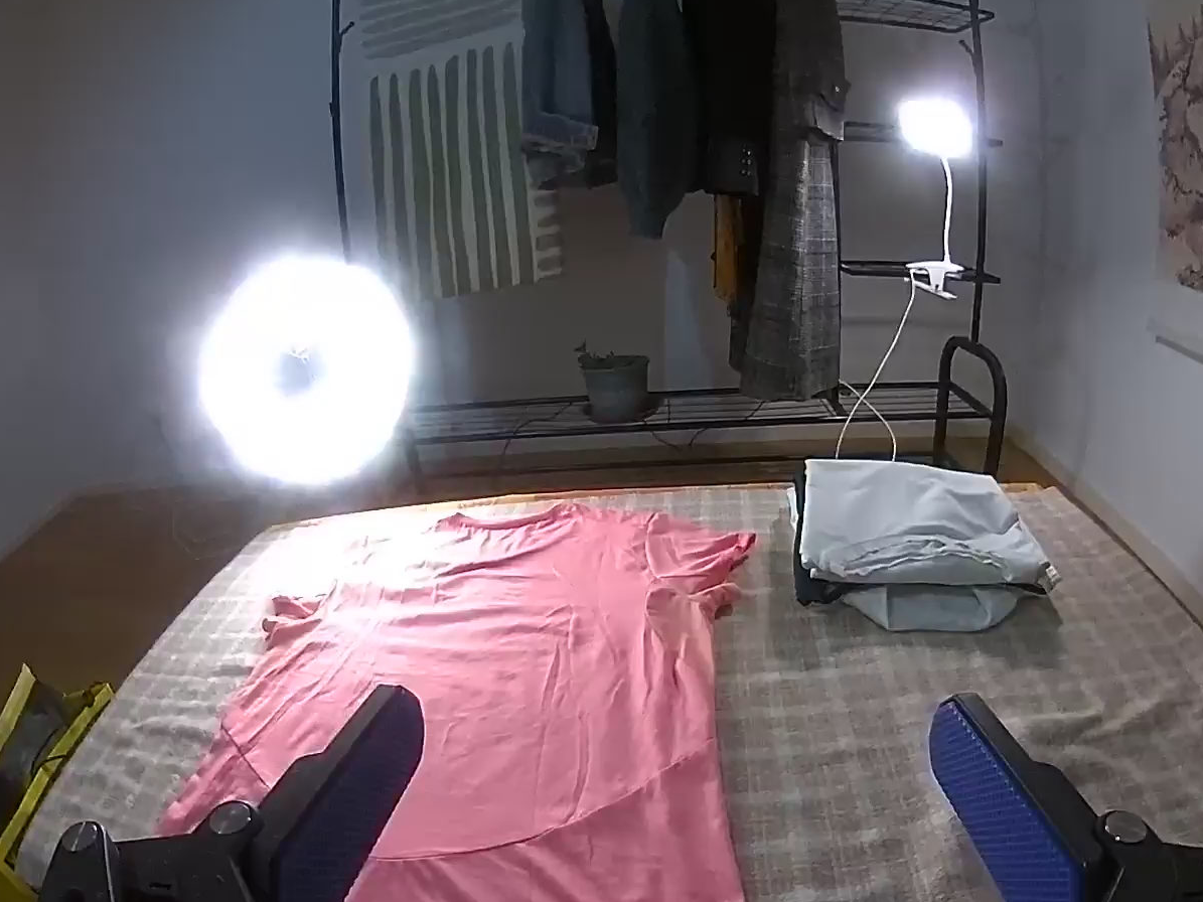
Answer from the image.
- width across the potted plant @ <618, 381>: 5.4 inches.
- Euclidean the black clothes rack @ <915, 8>–the potted plant @ <618, 381>: 40.9 inches.
- distance camera to the black clothes rack @ <915, 8>: 34.2 inches.
